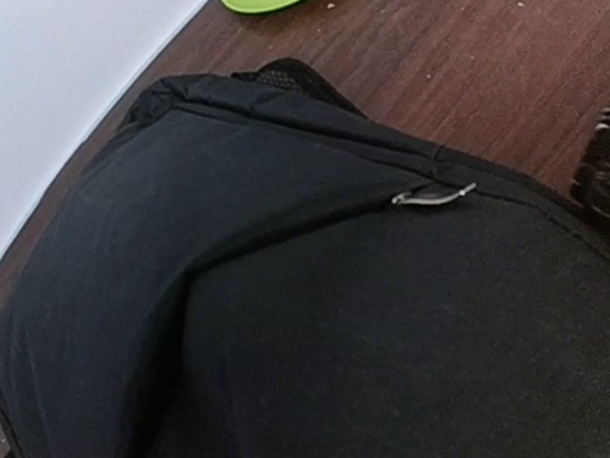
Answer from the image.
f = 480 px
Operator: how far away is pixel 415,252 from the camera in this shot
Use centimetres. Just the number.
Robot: 15.2
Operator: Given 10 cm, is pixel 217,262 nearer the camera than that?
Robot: no
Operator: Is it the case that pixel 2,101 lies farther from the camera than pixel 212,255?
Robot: yes
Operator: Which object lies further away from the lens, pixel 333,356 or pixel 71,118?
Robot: pixel 71,118
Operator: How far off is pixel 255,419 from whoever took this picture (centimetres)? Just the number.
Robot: 13.8
